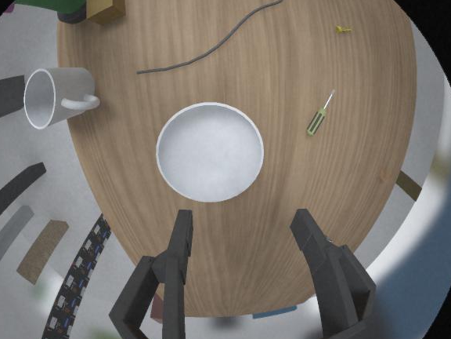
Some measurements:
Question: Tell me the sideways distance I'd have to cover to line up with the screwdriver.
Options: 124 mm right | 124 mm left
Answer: 124 mm right

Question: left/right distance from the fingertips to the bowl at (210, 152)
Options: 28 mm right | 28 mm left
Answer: 28 mm left

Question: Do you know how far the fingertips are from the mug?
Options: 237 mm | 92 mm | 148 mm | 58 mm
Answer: 237 mm

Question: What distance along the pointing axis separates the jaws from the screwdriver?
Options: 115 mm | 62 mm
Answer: 115 mm

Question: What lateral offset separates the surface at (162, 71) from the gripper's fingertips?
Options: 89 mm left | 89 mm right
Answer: 89 mm left

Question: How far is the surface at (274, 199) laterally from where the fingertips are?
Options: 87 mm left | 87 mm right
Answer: 87 mm right

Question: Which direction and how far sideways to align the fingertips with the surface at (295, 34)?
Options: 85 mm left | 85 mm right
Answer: 85 mm right

